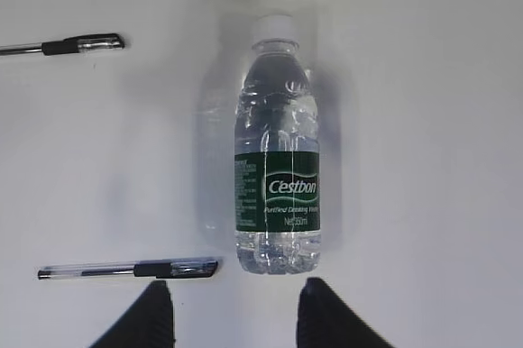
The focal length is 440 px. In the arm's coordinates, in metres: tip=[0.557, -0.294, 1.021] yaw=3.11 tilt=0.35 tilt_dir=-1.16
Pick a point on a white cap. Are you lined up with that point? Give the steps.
White cap: pixel (271, 27)
Spot straight below the gripper: (267, 208)
Offset right in the picture ~ 0.001 m
Offset up in the picture ~ 0.120 m
Picture right, in the arm's axes = (cos(yaw), sin(yaw)) = (cos(3.11), sin(3.11)) = (-1.000, 0.032)
Picture up, in the arm's axes = (-sin(yaw), cos(yaw)) = (-0.032, -1.000)
Move = offset right * picture right + offset up * picture up = 0.001 * (-1.000, 0.032) + 0.120 * (-0.032, -1.000) = (-0.005, -0.120) m
Goal = tip + move = (0.557, -0.294) + (-0.005, -0.120) = (0.552, -0.414) m
Distance to move = sqrt((-0.005)**2 + (-0.120)**2) = 0.120 m
Lined up (within 0.02 m)? 0.120 >= 0.02, so no
